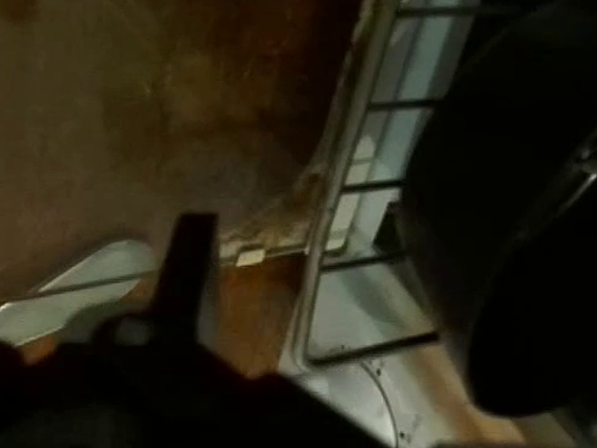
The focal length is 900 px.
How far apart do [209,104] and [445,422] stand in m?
0.105

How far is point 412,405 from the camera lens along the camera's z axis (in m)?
0.218

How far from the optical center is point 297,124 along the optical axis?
269 mm

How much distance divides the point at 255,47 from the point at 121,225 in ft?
0.219

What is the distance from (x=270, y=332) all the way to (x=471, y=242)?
0.541 feet

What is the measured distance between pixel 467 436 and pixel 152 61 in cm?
12.0

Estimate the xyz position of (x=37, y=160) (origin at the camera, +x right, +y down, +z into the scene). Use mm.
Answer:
(-69, -17, 235)

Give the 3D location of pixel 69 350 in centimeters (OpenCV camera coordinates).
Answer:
(-3.0, 1.7, 12.0)

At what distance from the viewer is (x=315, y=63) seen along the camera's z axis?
0.257 meters

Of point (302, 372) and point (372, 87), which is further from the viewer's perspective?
point (302, 372)

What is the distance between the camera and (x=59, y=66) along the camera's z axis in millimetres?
220

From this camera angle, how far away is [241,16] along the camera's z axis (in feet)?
0.770

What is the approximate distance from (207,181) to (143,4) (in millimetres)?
65

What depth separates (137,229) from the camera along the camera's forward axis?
268mm

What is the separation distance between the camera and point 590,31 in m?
0.166

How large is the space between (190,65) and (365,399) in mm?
97

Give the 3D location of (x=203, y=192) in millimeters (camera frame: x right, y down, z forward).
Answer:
(-29, -10, 270)

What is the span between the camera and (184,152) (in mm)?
256

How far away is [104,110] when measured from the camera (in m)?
0.235
